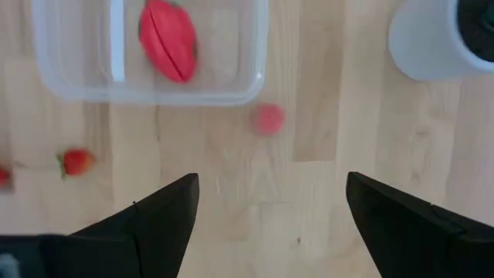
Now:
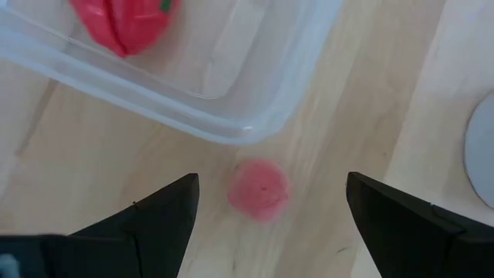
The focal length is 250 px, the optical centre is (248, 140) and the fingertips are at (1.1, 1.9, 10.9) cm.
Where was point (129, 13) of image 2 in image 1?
[180, 59]
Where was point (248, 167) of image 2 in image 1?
[257, 111]
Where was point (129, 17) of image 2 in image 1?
[180, 61]
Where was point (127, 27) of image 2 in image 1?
[182, 66]
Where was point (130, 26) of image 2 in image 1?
[183, 65]
